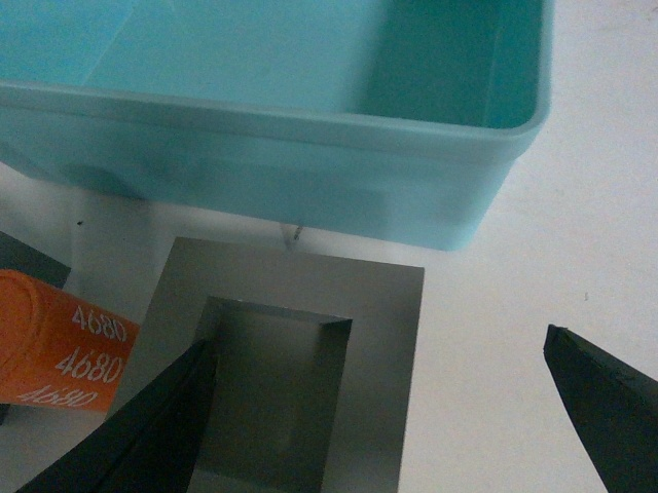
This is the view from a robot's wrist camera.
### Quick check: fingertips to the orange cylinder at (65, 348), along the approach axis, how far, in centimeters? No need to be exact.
roughly 4 centimeters

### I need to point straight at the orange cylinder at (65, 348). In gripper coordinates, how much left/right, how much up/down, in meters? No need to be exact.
0.11 meters left, 0.04 meters down

